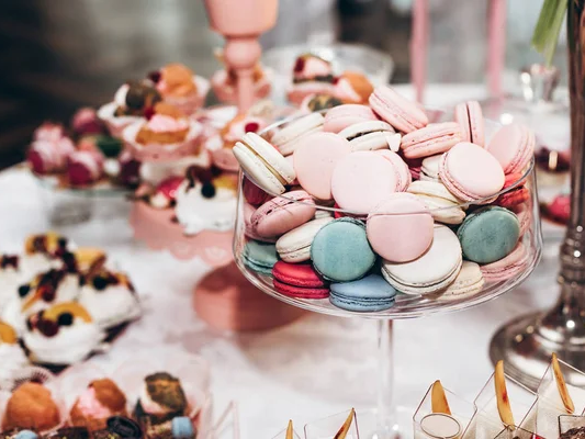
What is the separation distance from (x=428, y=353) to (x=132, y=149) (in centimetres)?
56

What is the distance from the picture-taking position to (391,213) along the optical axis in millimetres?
768

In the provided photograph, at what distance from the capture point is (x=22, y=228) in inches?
63.1

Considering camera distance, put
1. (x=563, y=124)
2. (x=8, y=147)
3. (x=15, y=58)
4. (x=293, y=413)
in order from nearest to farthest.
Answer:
(x=293, y=413)
(x=563, y=124)
(x=8, y=147)
(x=15, y=58)

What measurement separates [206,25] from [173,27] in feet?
0.68

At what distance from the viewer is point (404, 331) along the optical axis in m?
1.26

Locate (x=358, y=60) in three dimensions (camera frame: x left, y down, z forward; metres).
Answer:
(-0.14, -0.33, 1.73)

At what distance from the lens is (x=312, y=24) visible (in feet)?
12.6

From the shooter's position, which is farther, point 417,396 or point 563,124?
point 563,124

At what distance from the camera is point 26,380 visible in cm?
113

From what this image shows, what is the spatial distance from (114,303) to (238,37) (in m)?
0.46

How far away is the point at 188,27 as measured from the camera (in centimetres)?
509

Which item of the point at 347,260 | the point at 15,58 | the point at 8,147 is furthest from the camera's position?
the point at 15,58

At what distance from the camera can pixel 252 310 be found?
1.28 m

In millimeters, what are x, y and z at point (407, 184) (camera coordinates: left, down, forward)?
(-118, -35, 841)

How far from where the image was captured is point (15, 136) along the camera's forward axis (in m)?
3.88

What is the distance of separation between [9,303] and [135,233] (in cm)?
21

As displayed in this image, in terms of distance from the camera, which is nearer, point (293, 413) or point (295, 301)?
point (295, 301)

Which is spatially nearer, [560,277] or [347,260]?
[347,260]

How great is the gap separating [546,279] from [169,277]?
2.10ft

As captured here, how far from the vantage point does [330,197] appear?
0.86 m

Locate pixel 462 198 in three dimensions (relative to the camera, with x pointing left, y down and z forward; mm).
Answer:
(-169, -21, 817)

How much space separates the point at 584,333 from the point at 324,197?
0.52 meters
